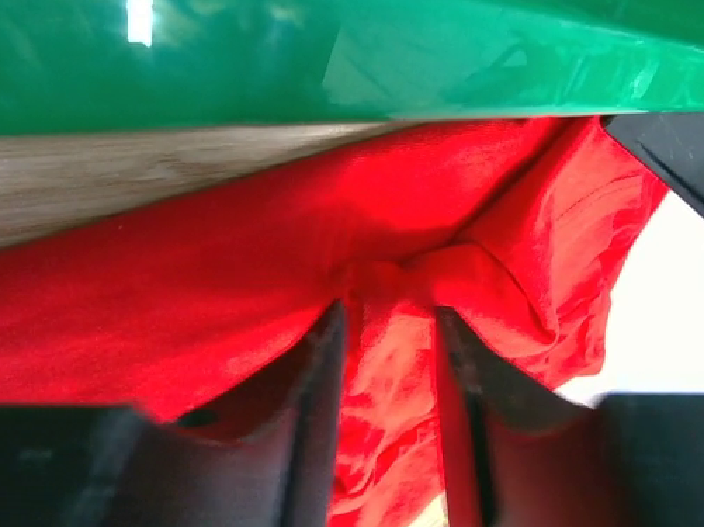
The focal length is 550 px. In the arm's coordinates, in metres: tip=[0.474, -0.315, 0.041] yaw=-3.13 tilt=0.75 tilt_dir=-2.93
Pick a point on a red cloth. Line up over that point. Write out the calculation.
Red cloth: at (502, 221)
Spot straight below the gripper: (373, 294)
Offset right in the picture ≈ 0.051 m
Offset up in the picture ≈ -0.001 m
Picture right, in the arm's axes = (cos(yaw), sin(yaw)) = (cos(-3.13), sin(-3.13)) = (-1.000, -0.012)
Picture up, in the arm's axes = (-sin(yaw), cos(yaw)) = (0.012, -1.000)
Move = offset right × picture right + offset up × picture up = 0.051 × (-1.000, -0.012) + (-0.001) × (0.012, -1.000) = (-0.051, 0.000) m
Target = tip + move = (0.474, -0.315) + (-0.051, 0.000) = (0.423, -0.315) m
Distance to move = √((-0.051)² + 0.000²) = 0.051 m
Already lined up (within 0.02 m)? 0.051 ≥ 0.02, so no
